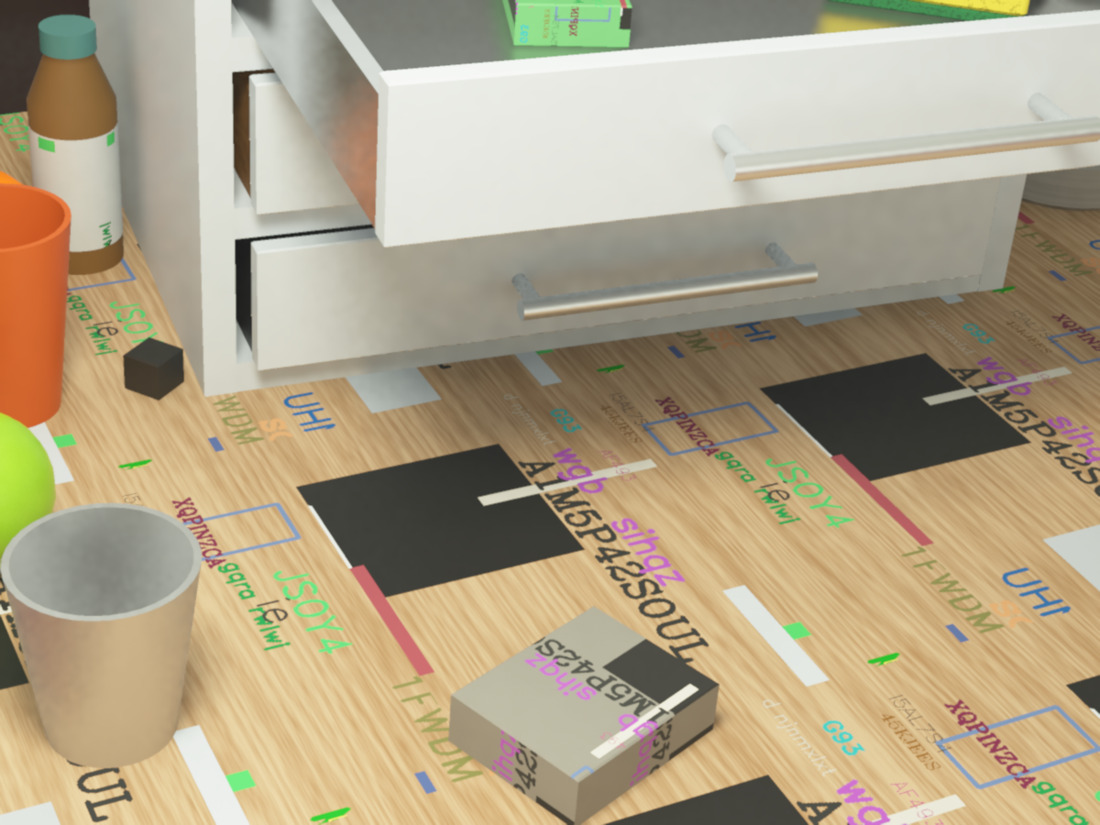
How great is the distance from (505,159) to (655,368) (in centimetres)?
33.8

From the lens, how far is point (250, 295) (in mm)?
1058

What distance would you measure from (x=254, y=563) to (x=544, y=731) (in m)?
0.191

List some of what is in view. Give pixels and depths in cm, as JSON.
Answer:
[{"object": "bottle", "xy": [77, 140], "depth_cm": 112.1}, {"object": "box", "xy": [582, 715], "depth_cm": 83.8}]

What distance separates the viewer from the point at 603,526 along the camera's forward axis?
0.995 metres

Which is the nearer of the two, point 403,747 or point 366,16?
point 403,747

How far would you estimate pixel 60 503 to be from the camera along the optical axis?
0.981m

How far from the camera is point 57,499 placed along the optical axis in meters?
0.984

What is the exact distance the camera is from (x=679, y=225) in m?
1.103

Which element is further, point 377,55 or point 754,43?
point 377,55

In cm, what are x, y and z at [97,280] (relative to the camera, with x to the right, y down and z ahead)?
(-25.3, -7.4, 116.2)

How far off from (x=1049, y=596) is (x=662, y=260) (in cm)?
27.9

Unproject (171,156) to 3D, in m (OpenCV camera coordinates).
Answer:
(-0.193, -0.131, 1.061)

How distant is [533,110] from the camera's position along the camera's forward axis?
79.4 centimetres

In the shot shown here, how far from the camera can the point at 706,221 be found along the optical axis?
43.64 inches

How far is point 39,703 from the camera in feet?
2.705

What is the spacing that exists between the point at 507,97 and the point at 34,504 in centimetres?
29.0

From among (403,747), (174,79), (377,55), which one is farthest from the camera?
(174,79)
